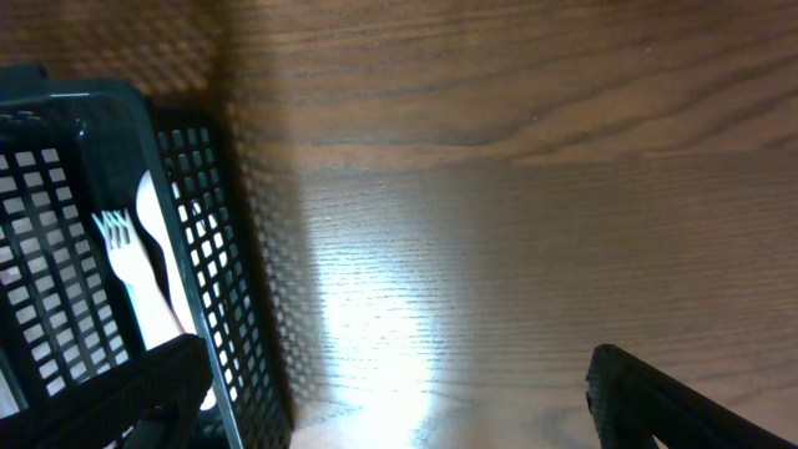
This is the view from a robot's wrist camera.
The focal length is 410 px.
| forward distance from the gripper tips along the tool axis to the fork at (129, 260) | 0.164 meters. |
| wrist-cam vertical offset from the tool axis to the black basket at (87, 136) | 0.013 meters up. |
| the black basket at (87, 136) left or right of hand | Left. |
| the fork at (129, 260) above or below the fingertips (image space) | Above. |
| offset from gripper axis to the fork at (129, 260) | 0.182 meters to the left, then 0.065 meters down. |
